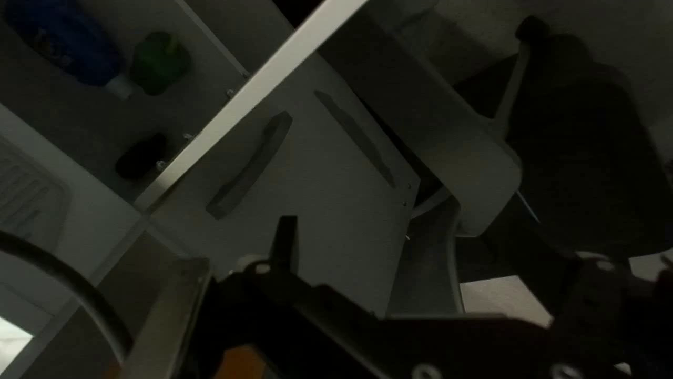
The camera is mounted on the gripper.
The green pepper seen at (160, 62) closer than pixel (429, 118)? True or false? False
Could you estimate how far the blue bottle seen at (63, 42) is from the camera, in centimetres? Estimated at 37 centimetres.
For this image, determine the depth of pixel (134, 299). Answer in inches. Estimated at 12 inches.
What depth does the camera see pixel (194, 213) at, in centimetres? Somewhere near 29 centimetres.
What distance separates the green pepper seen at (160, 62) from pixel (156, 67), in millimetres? Around 6 millimetres.
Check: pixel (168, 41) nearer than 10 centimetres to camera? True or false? False
